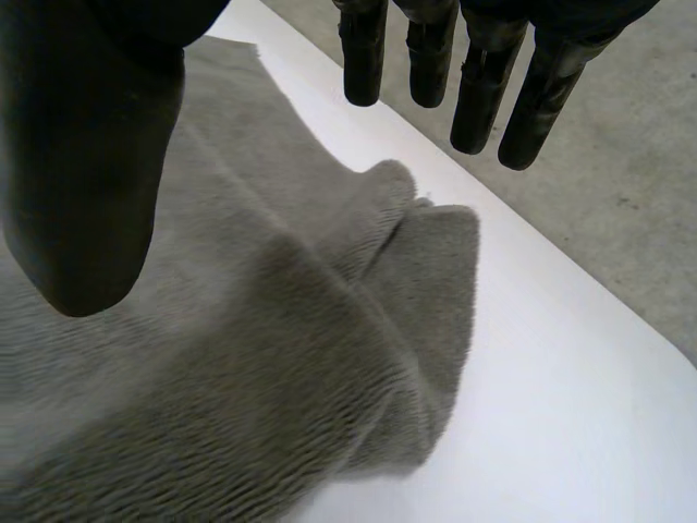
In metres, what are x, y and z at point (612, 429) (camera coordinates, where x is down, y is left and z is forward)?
(0.147, -0.229, 0.364)

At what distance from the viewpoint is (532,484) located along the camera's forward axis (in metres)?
0.27

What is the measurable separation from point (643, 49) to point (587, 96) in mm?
75

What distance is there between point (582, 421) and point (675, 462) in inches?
4.90

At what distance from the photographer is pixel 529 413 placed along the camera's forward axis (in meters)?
0.32

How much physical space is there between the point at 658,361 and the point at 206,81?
2.025 feet

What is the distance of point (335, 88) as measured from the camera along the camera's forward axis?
2.149 ft

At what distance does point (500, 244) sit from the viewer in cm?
54.1

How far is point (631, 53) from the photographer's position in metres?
0.54

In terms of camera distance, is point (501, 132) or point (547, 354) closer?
point (547, 354)

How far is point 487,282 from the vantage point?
0.43 m

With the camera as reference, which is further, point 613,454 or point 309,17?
point 309,17

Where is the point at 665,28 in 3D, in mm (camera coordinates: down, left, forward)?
(-277, -389, 515)

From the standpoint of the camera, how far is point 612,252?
619 mm

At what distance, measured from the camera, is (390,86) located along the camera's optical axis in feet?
2.33

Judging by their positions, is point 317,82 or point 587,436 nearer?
point 587,436

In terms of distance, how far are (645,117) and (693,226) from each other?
15.7cm

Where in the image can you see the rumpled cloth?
[436, 251]
